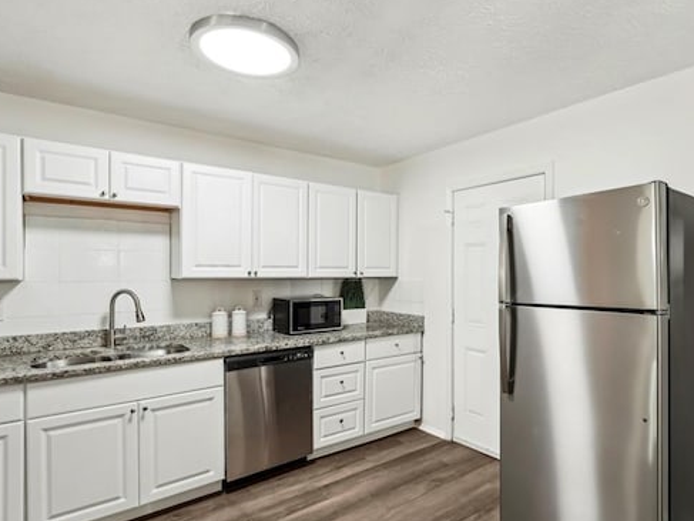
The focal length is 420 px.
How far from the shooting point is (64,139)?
283cm

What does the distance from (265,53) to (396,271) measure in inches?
94.1

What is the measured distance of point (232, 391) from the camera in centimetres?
268

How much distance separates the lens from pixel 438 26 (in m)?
1.78

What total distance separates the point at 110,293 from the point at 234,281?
0.82 meters

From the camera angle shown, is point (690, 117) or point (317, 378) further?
point (317, 378)

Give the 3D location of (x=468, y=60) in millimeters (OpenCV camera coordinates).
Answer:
(602, -979, 2053)

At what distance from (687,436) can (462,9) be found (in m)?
1.96

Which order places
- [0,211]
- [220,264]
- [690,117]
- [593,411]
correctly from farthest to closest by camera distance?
[220,264], [0,211], [690,117], [593,411]

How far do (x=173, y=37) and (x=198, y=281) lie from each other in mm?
1735

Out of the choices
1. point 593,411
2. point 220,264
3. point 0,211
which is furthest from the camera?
point 220,264

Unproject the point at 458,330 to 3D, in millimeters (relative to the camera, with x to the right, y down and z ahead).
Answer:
(916, 572, 3353)

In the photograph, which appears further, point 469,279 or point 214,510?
point 469,279

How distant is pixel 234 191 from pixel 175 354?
3.87 ft

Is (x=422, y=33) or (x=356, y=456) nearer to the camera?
(x=422, y=33)

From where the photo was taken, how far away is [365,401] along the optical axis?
10.8 feet

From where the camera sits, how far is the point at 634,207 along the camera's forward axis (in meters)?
1.55

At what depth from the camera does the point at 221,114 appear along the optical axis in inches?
115

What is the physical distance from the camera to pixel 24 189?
8.07 ft

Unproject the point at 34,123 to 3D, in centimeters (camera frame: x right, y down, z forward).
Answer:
(-185, -81, 276)

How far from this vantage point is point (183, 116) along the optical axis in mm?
2965

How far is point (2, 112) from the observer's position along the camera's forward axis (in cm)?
268

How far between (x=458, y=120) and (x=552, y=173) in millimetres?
729
